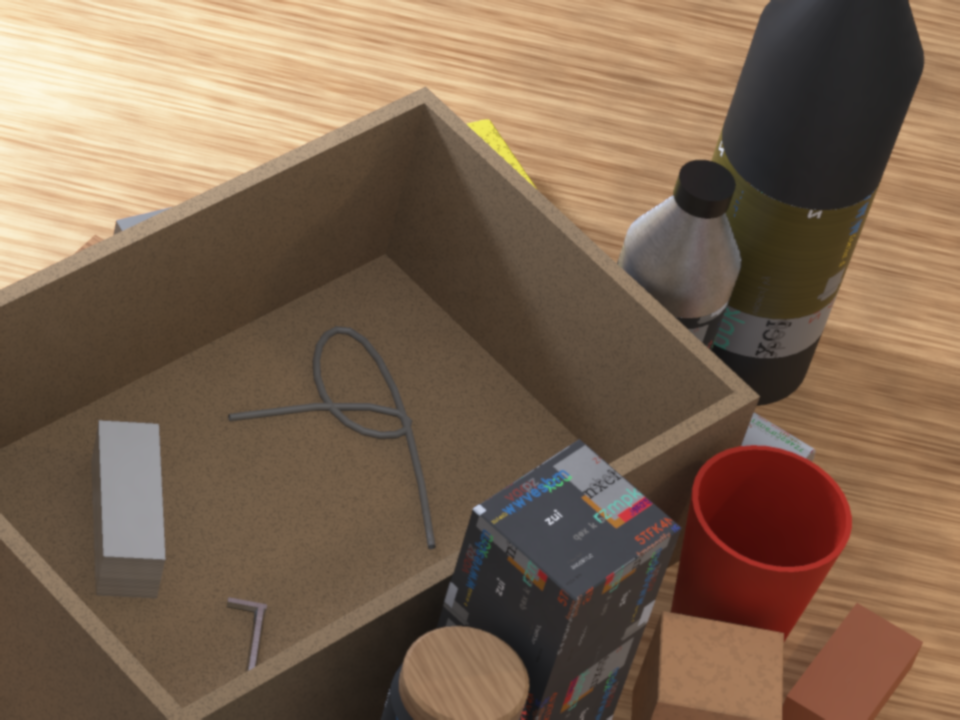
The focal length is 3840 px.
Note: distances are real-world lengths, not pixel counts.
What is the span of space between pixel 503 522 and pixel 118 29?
0.578 meters

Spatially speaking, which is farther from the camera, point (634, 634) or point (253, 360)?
point (253, 360)

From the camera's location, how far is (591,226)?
2174mm

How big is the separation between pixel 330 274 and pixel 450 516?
0.171 meters

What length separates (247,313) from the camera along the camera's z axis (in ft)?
6.756

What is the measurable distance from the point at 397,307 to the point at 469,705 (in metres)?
0.414

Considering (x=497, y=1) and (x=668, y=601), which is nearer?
(x=668, y=601)

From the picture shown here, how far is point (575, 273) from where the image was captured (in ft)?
6.560

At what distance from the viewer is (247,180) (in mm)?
1973

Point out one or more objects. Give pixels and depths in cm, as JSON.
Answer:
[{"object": "cup", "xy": [763, 528], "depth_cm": 197.1}]

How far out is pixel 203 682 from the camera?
1.898 metres

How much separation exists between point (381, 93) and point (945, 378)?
36.4cm

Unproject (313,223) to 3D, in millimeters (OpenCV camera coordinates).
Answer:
(-89, -73, 2043)

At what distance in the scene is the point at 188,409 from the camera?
2.017 metres

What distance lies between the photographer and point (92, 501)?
1962mm

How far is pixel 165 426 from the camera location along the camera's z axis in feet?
6.581

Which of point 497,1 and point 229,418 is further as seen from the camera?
point 497,1

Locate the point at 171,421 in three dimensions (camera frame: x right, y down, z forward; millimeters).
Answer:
(-162, 32, 2009)
